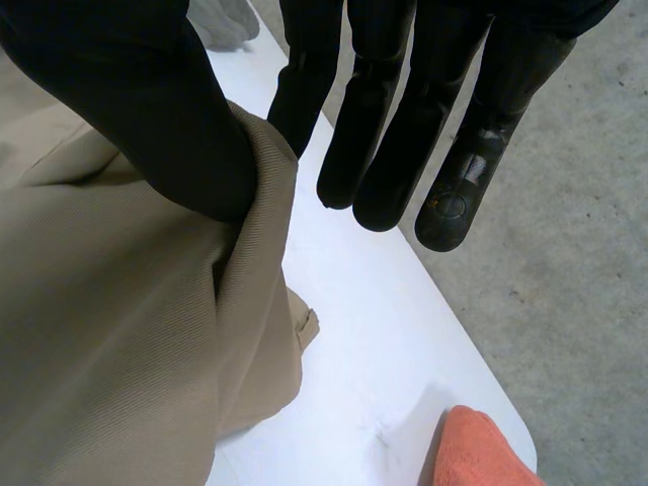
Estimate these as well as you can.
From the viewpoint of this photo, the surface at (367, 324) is 47.2 cm away.
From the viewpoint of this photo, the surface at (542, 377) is 66.0 cm away.
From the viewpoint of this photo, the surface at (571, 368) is 63.7 cm away.
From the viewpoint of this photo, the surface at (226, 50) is 60.1 cm away.
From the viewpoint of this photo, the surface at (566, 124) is 59.6 cm away.
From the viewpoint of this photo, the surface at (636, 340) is 58.9 cm away.
